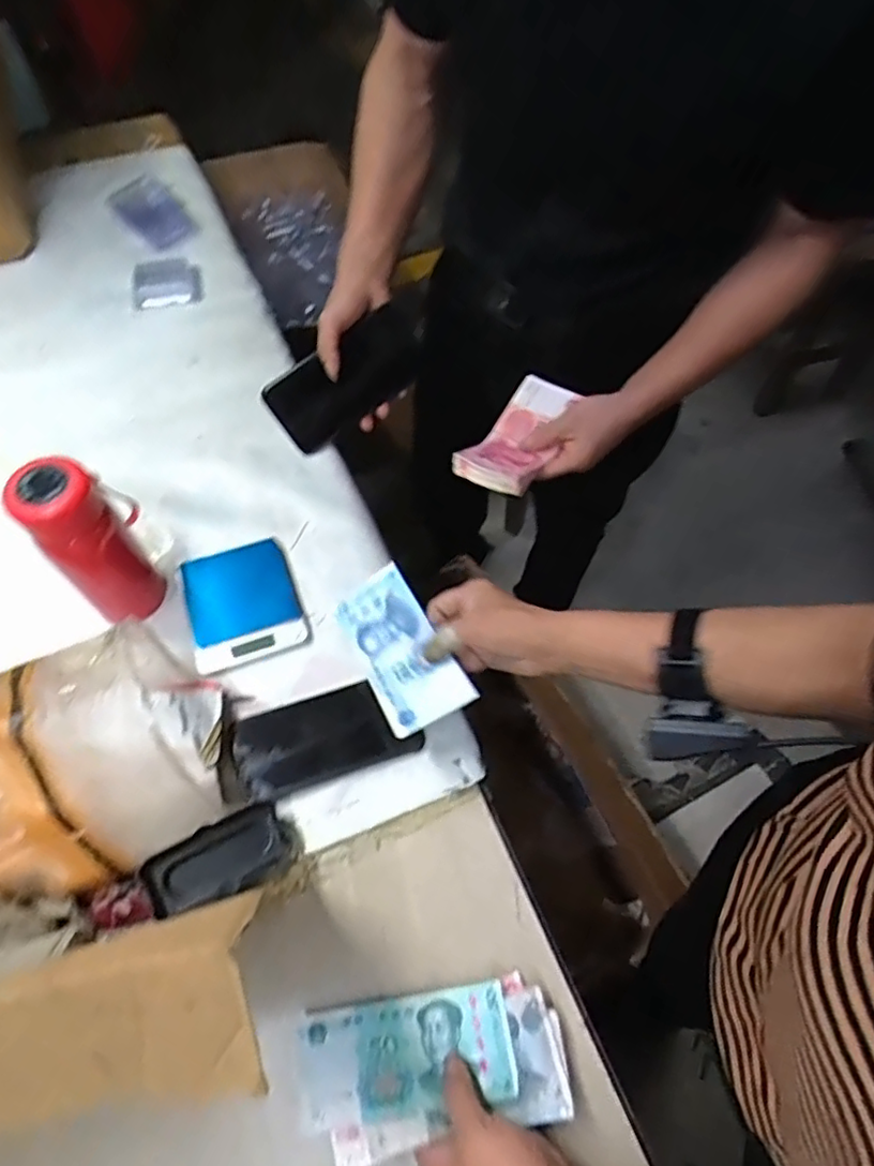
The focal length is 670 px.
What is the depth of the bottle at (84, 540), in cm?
59.6
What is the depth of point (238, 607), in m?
0.649
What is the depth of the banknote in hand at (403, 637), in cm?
55.9
